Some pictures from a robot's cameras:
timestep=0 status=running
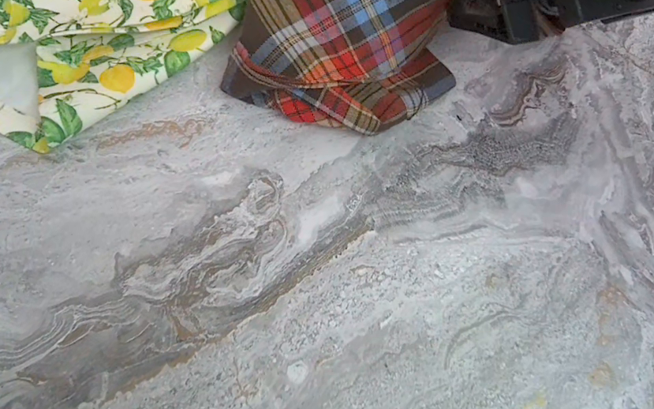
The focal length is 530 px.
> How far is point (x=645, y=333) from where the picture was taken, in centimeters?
Roughly 30.0 centimeters from the viewpoint.
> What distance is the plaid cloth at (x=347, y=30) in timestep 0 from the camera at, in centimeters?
It's 32.6 centimeters away.
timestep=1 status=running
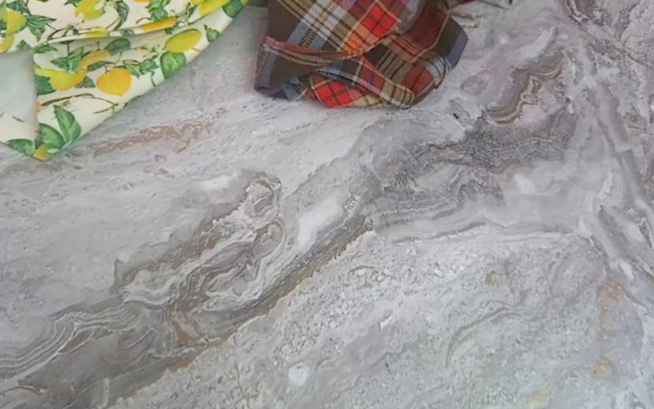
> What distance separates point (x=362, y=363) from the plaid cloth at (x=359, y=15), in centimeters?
19.6 centimeters
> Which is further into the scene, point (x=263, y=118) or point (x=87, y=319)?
It's point (x=263, y=118).
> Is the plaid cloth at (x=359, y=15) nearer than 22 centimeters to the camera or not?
No.
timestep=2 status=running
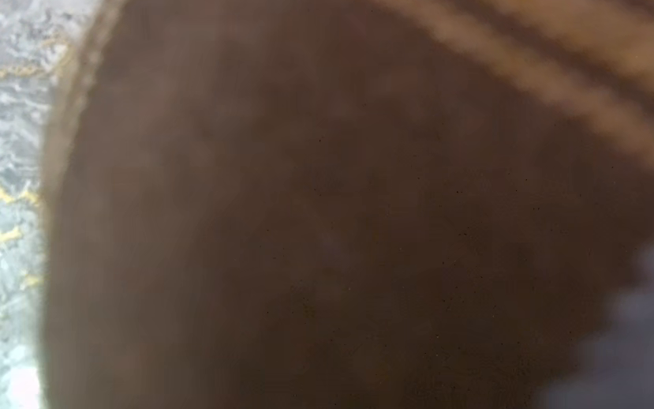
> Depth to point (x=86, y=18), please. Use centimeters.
Maybe 11.3 centimeters.
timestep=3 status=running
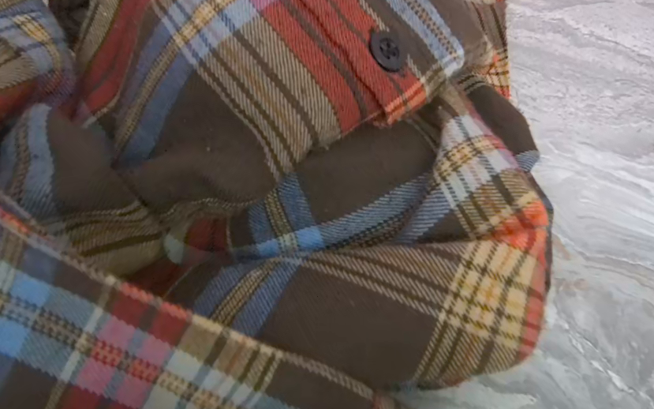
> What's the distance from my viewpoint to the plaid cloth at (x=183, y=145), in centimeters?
Depth: 15.3 centimeters.
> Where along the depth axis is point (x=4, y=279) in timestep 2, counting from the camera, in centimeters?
Looks like 12.1 centimeters.
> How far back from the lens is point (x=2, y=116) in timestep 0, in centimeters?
It's about 33.3 centimeters away.
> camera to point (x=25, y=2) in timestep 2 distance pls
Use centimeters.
Looks like 11.2 centimeters.
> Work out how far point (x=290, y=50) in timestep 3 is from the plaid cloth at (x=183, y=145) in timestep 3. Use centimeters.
Estimated: 4.0 centimeters.
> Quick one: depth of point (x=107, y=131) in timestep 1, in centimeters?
I'd say 33.8 centimeters.
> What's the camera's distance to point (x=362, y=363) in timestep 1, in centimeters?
That's 28.7 centimeters.
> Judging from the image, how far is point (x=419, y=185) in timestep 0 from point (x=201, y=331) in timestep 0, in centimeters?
It comes to 15.0 centimeters.
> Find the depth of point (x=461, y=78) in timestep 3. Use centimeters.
About 17.0 centimeters from the camera.
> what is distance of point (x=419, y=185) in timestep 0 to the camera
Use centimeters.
Approximately 33.2 centimeters.
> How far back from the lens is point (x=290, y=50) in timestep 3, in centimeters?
I'd say 14.8 centimeters.
